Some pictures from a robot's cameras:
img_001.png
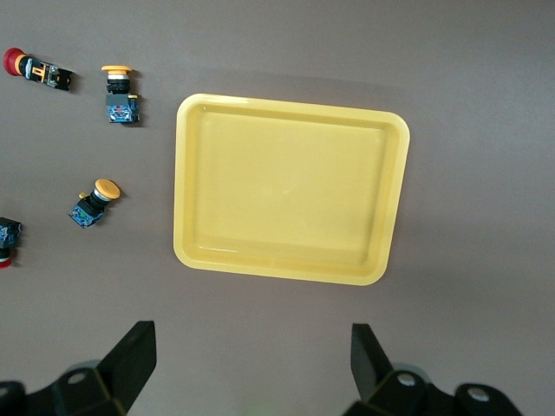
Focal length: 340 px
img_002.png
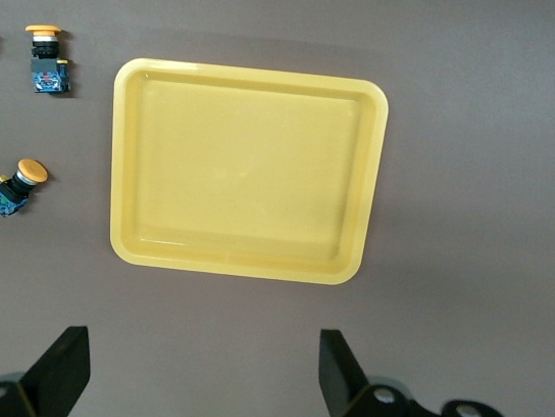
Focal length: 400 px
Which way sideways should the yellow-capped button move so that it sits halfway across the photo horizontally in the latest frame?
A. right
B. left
A. right
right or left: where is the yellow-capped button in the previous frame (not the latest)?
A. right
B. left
B. left
